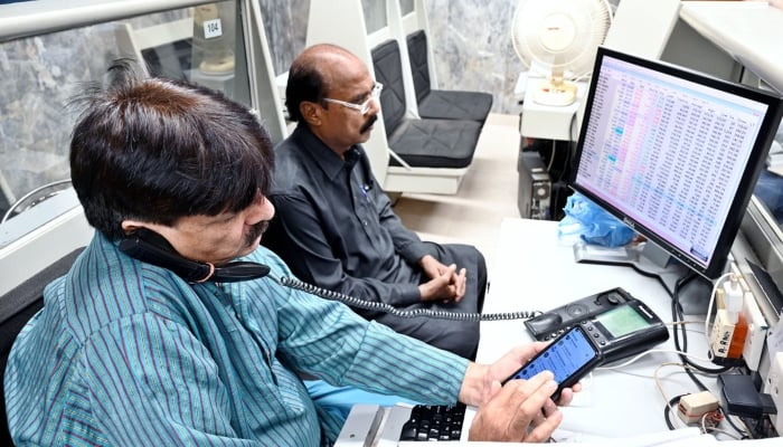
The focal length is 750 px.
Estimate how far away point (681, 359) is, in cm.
115.4
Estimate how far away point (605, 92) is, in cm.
134.0
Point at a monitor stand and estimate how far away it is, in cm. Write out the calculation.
Position in the image: (653, 268)
Edge pixels: (578, 241), (710, 294)
Apparent size = √((710 − 578)² + (294 − 241)²) = 142 px
Actual size ≈ 26.0 cm
Depth = focal length × actual size / apparent size = 750 × 26.0 / 142 = 137.3 cm
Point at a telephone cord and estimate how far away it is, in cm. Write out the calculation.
Position in the image: (401, 312)
Edge pixels: (275, 278), (539, 312)
Apparent size = √((539 − 275)² + (312 − 278)²) = 266 px
Actual size ≈ 51.1 cm
Depth = focal length × actual size / apparent size = 750 × 51.1 / 266 = 144.1 cm
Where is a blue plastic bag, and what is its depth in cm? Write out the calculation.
Position in the image: (593, 224)
Edge pixels: (563, 209), (632, 239)
Apparent size = √((632 − 563)² + (239 − 209)²) = 75 px
Actual size ≈ 14.7 cm
Depth = focal length × actual size / apparent size = 750 × 14.7 / 75 = 147.0 cm
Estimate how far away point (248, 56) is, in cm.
176.3
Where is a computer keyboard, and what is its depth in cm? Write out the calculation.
Position in the image: (434, 422)
Edge pixels: (402, 430), (464, 417)
Apparent size = √((464 − 402)² + (430 − 417)²) = 63 px
Actual size ≈ 9.2 cm
Depth = focal length × actual size / apparent size = 750 × 9.2 / 63 = 109.5 cm
